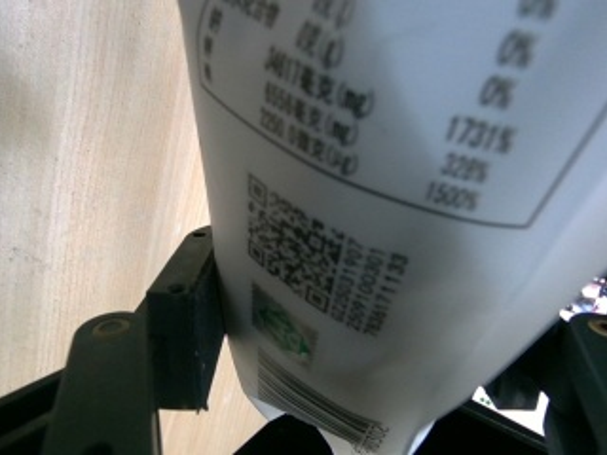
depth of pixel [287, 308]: 2.7 inches
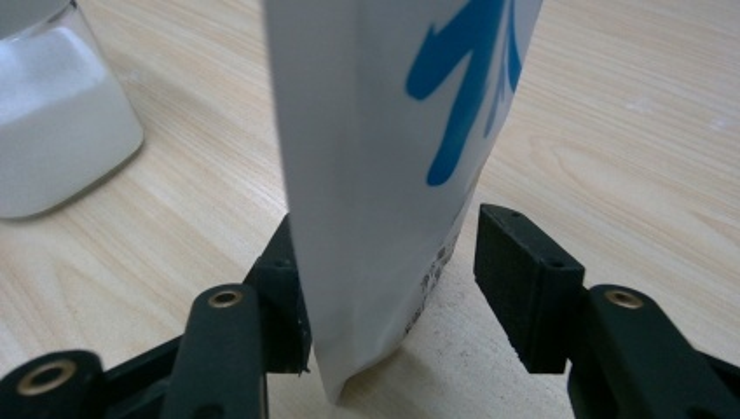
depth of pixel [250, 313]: 2.5 inches
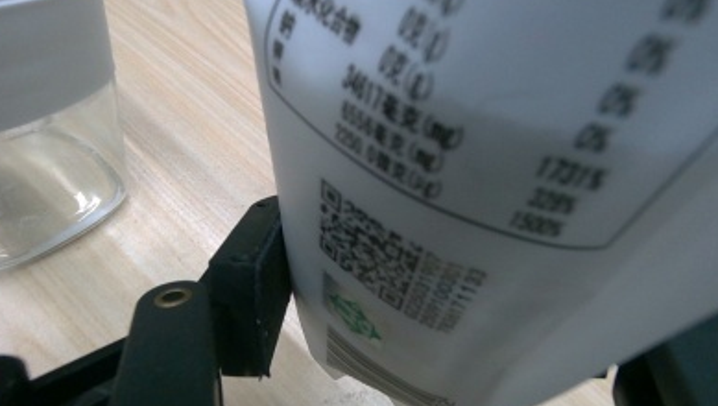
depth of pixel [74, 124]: 6.8 inches
